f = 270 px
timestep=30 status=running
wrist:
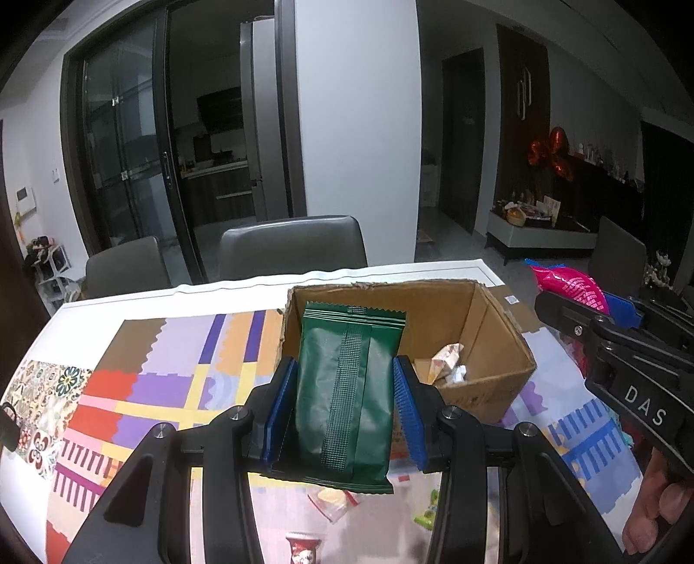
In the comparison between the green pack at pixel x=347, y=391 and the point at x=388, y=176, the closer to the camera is the green pack at pixel x=347, y=391.
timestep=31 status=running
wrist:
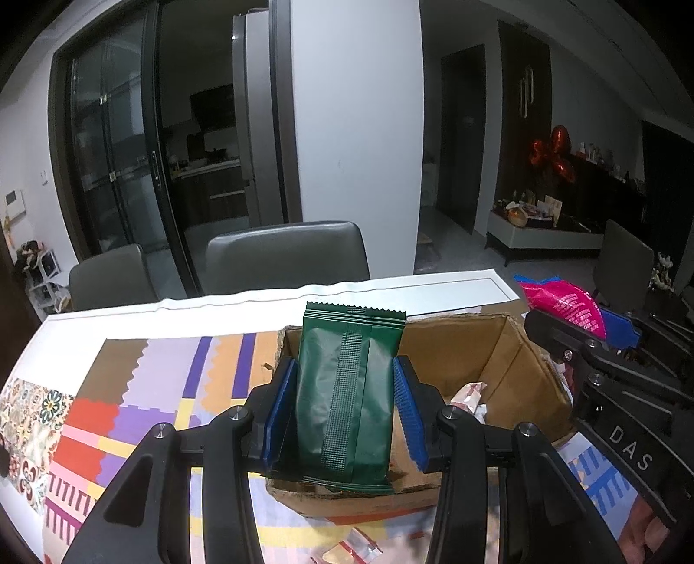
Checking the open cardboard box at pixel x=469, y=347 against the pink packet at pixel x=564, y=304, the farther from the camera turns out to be the open cardboard box.
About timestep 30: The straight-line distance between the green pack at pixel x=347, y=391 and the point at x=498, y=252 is 2.69 m.
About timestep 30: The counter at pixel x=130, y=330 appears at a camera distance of 0.47 m.
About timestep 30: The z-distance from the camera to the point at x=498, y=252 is 2.29 m.
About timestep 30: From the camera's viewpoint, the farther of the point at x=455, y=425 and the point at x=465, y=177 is the point at x=465, y=177.
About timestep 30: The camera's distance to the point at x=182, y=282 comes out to 1.59 m.
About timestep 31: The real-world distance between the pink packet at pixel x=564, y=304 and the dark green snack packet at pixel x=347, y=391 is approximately 0.11 m.
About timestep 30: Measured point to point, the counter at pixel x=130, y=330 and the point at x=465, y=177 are 3.17 m apart.
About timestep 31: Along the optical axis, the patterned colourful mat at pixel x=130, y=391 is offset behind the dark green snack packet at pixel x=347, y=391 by 0.22 m.
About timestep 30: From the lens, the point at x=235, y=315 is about 0.51 m away.
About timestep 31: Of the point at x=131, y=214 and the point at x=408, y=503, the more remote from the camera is the point at x=131, y=214.
